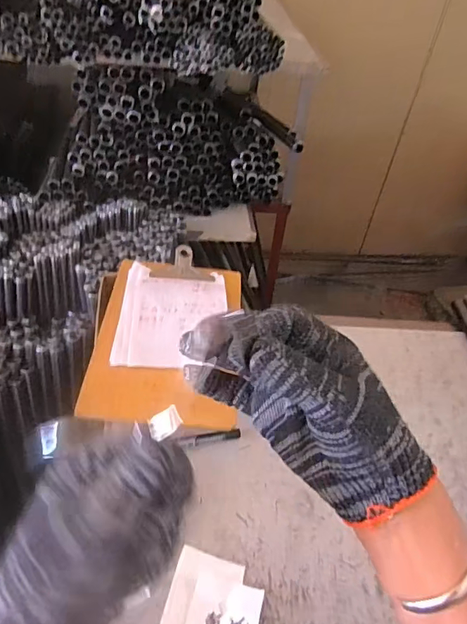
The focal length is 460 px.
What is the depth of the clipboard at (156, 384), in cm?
65.0
